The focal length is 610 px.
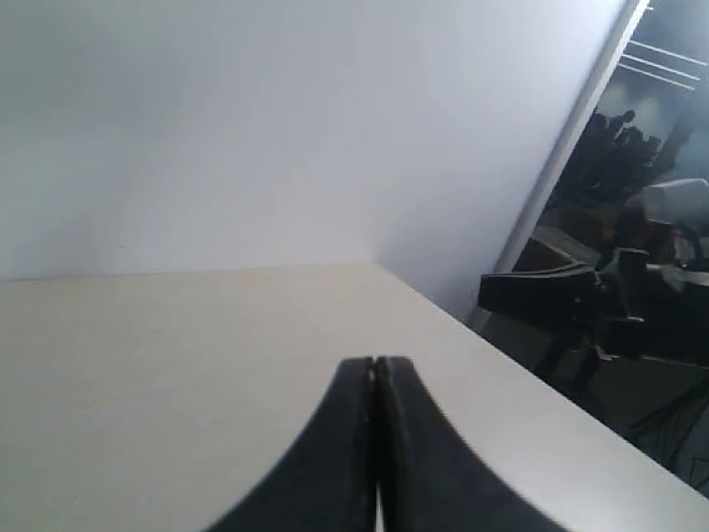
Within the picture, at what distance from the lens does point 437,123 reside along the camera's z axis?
3.835 ft

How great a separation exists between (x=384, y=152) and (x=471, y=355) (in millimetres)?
387

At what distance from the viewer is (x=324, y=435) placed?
0.088 metres

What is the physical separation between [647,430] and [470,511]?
2775mm

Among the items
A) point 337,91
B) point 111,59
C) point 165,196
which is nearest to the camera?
point 111,59

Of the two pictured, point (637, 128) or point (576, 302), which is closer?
point (576, 302)

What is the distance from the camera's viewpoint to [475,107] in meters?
1.232

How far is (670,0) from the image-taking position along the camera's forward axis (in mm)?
2851

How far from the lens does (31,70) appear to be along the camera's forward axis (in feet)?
2.029

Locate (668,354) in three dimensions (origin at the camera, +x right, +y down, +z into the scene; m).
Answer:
(0.218, 0.061, 0.427)

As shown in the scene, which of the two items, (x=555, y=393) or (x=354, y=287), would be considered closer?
(x=555, y=393)

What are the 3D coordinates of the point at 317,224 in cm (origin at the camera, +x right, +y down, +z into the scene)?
(-6.5, -7.2, 106.5)

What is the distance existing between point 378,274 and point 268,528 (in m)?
1.102

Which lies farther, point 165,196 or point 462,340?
point 462,340

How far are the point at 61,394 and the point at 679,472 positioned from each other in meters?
1.748

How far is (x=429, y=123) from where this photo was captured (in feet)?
3.769

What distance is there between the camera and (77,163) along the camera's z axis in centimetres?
70.5

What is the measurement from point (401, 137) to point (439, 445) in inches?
41.71

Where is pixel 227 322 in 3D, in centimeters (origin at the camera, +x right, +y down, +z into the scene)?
(-16.6, 7.3, 81.2)

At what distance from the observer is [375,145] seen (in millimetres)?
1066

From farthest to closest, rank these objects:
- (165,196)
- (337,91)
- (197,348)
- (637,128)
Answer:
1. (637,128)
2. (337,91)
3. (165,196)
4. (197,348)

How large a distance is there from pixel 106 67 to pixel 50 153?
112mm

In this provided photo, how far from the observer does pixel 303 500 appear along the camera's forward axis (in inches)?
2.84
